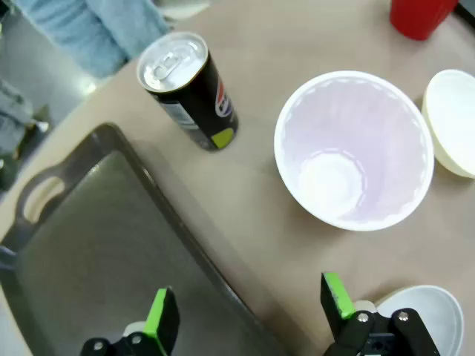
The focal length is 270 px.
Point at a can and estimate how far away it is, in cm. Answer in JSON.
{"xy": [189, 89], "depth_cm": 16.2}
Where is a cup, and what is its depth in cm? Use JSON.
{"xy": [354, 152], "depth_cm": 23.1}
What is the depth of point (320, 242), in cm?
22.8
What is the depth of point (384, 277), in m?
0.210
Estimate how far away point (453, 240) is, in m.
0.203
